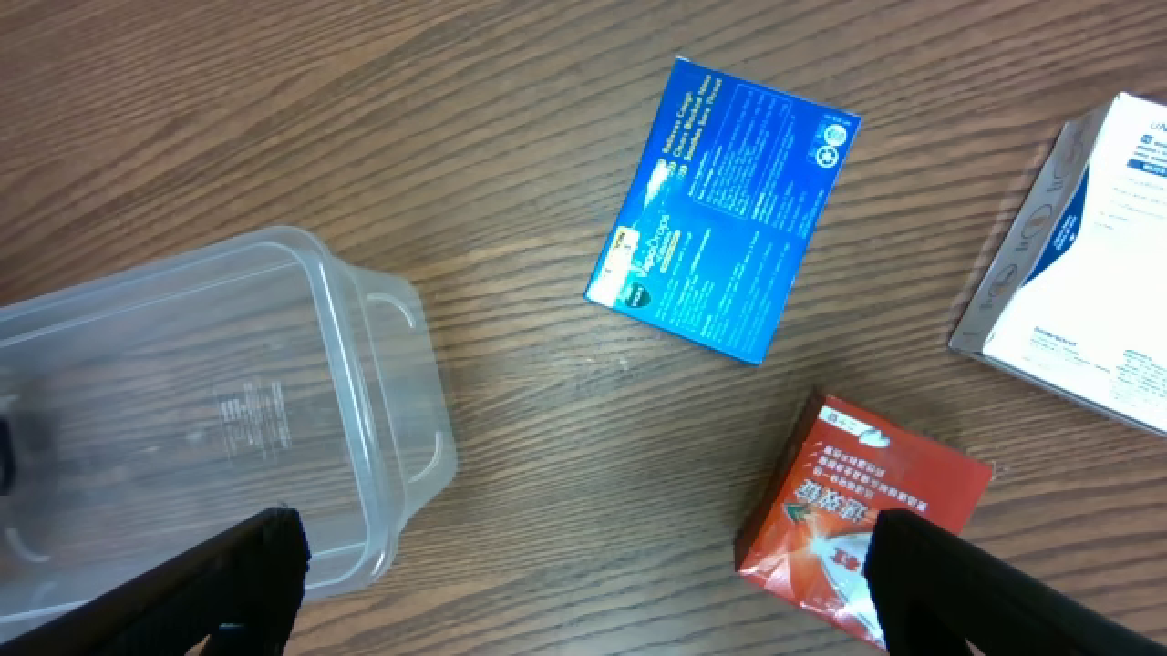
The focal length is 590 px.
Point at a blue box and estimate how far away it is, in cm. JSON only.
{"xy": [722, 206], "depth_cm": 25.1}
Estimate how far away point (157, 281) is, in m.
0.227
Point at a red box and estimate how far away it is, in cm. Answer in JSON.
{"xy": [852, 502], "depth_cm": 24.1}
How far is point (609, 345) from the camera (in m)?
0.290
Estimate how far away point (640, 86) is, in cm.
28.6
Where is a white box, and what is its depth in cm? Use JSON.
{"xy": [1084, 263], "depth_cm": 22.0}
